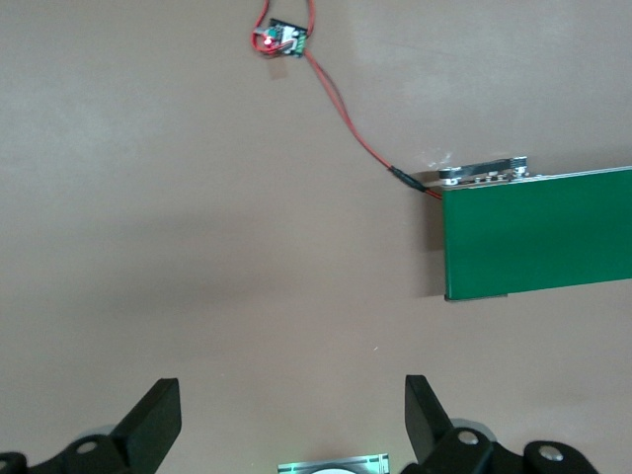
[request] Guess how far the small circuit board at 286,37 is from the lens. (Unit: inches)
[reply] 18.8
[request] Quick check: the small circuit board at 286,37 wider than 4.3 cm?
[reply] No.
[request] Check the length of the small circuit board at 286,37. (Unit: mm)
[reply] 61
